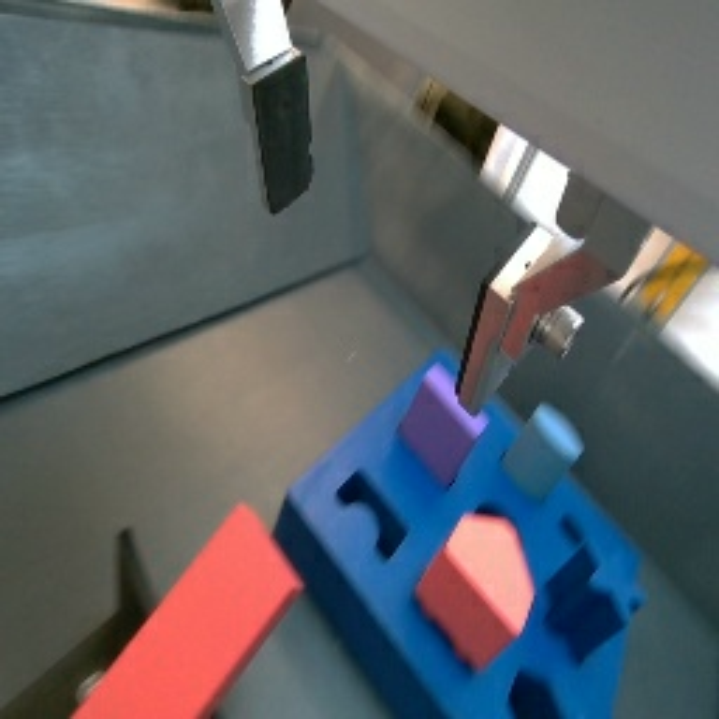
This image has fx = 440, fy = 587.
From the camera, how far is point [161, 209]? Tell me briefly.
Point [161, 209] sits 39.8 cm from the camera.
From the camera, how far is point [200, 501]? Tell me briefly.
Point [200, 501] sits 32.6 cm from the camera.
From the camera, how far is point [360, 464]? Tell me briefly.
Point [360, 464] sits 33.5 cm from the camera.
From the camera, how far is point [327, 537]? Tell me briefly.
Point [327, 537] sits 28.9 cm from the camera.
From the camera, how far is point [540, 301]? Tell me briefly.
Point [540, 301] sits 10.2 cm from the camera.
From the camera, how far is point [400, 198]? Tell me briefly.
Point [400, 198] sits 57.4 cm from the camera.
